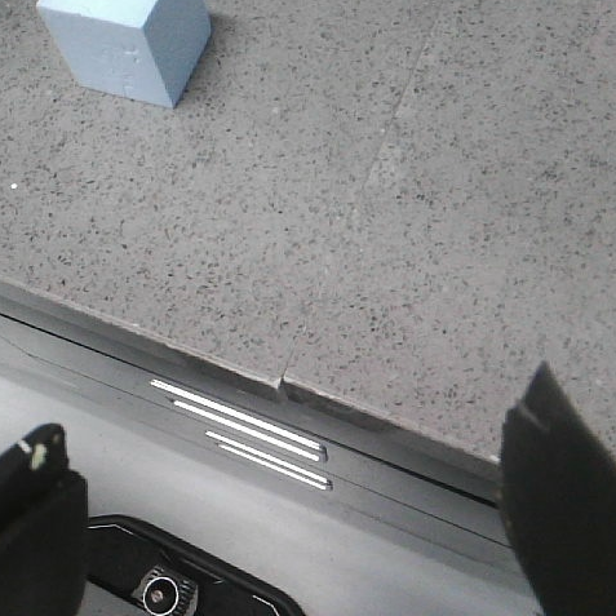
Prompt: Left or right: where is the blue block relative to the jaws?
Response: left

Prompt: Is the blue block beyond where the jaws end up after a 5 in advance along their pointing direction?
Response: yes

